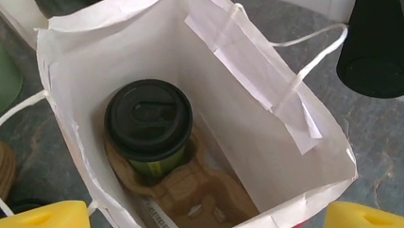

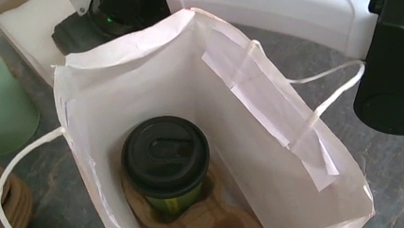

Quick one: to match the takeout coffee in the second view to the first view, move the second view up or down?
up
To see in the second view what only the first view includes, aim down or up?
down
